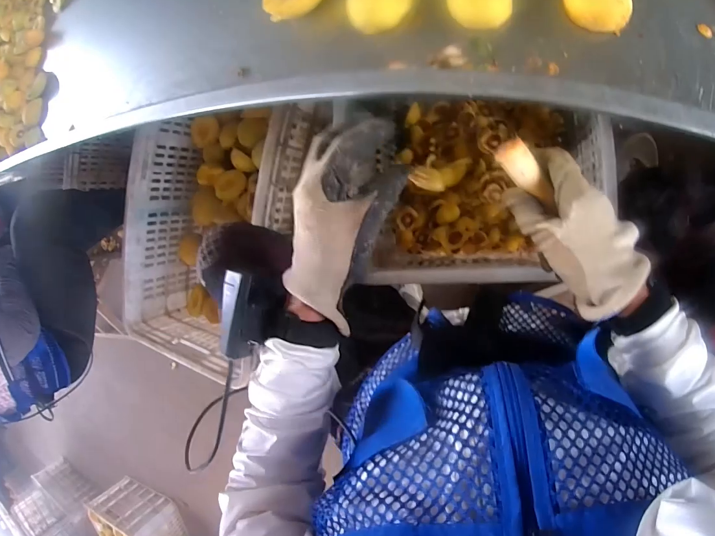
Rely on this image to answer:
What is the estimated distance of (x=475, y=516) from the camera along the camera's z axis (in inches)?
6.53

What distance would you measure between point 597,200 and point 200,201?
0.803 metres

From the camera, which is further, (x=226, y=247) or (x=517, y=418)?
(x=226, y=247)

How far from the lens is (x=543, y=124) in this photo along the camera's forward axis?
0.626 m

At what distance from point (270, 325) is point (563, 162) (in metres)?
0.247

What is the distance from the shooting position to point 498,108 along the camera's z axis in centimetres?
66.7

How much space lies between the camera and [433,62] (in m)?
0.335

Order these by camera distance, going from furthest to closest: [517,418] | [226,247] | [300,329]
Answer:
[226,247]
[300,329]
[517,418]

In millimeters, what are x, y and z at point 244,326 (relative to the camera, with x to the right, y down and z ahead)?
(-89, 44, 301)

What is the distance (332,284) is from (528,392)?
15.6 centimetres

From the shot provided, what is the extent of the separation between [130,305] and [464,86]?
758mm

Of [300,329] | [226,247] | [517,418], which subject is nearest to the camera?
[517,418]

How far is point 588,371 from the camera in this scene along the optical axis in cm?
21.4

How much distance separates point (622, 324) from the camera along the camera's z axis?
0.798ft

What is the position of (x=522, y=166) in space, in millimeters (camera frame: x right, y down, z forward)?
(115, -75, 261)

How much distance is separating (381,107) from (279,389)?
602 mm

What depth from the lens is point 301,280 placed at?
29.3 centimetres

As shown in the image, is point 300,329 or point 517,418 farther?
point 300,329

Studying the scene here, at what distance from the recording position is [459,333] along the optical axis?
328mm

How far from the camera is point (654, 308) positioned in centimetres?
23.0

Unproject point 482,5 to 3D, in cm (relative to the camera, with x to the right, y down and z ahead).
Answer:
(10.3, -25.1, 30.1)

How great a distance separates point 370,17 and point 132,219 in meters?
0.613
